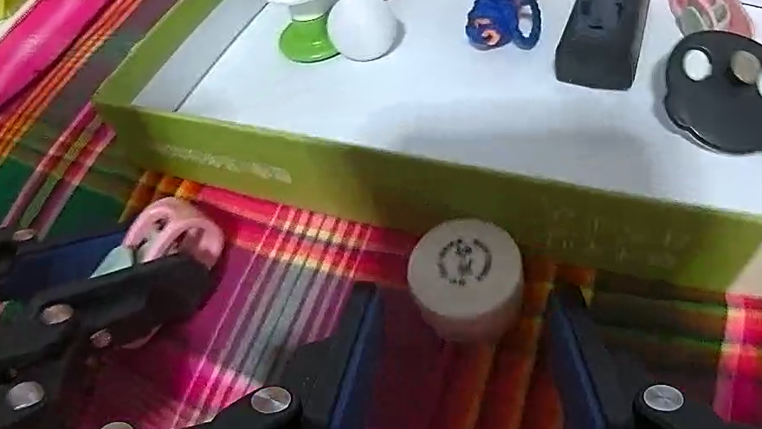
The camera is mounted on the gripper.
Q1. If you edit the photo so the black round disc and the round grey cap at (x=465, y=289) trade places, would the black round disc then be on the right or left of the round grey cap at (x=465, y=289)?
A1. Left

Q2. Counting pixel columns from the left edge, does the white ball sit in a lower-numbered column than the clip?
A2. No

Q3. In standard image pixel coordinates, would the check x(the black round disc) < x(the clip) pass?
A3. No

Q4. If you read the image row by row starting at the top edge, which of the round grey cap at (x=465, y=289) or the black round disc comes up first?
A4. The black round disc

